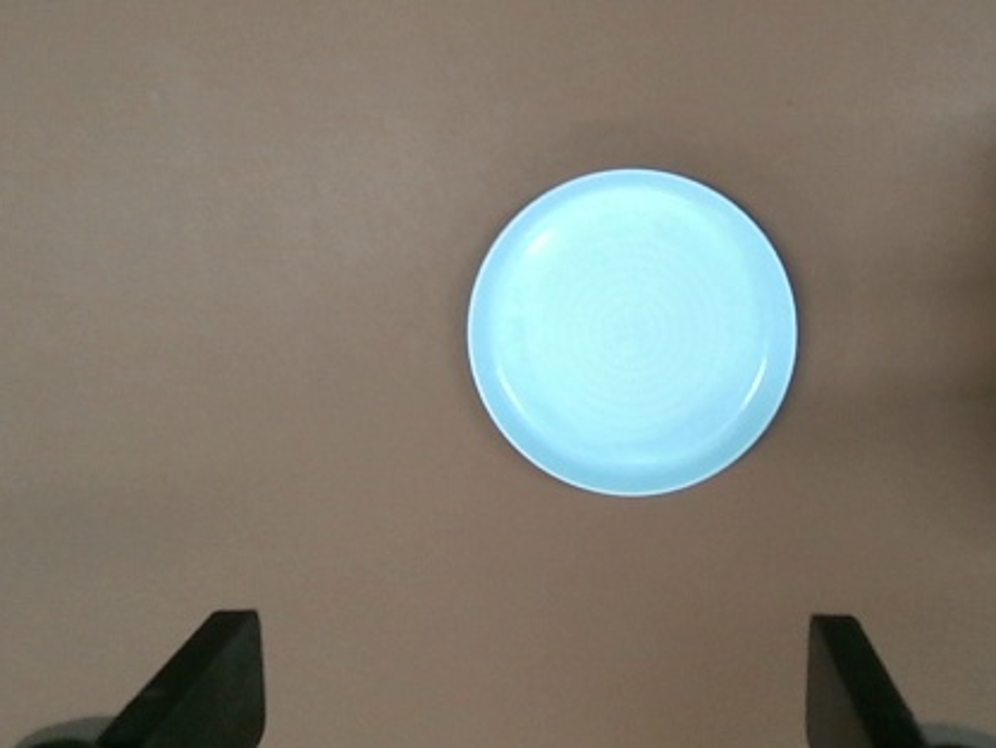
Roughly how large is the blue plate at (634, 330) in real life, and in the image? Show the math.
Physical size ≈ 18.7 cm
Opposite edges: (466, 333), (796, 333)
Size in pixels = 796 - 466 = 330 px
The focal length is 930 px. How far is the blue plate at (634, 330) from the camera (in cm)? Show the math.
Depth = focal length * physical size / size in pixels = 930 * 18.7 / 330 = 52.7 cm
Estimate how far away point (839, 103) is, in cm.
52.5
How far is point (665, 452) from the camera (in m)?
0.541
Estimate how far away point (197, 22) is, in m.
0.535
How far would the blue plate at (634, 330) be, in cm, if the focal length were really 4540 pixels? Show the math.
Depth = focal length * physical size / size in pixels = 4540 * 18.7 / 330 = 257.3 cm
